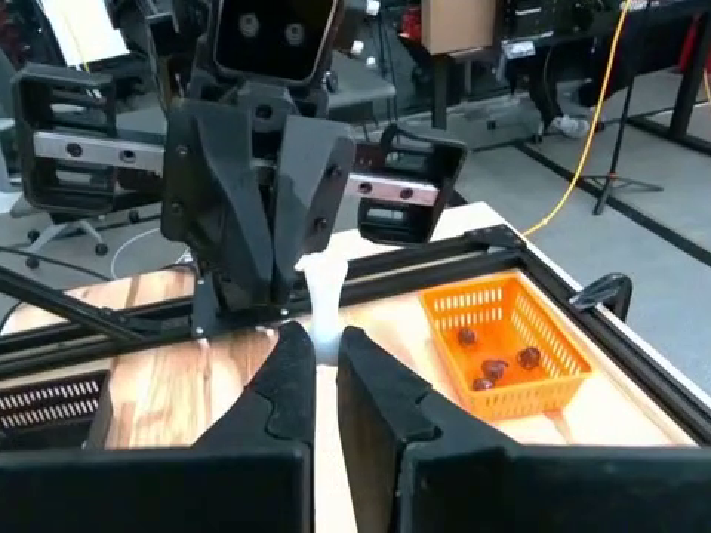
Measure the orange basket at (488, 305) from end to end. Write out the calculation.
Actual size ≈ 15.2 cm
Endpoints: (479, 279), (537, 412)
Size in the image = √((537 - 479)² + (412 - 279)²) = 145 px
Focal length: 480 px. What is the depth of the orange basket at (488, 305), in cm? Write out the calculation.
Depth = focal length · actual size / size in the image = 480 · 15.2 / 145 = 50.3 cm
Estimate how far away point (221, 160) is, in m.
0.174
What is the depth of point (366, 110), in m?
0.945
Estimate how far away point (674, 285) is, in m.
1.751
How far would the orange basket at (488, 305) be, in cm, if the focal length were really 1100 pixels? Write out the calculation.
Depth = focal length · actual size / size in the image = 1100 · 15.2 / 145 = 115.3 cm
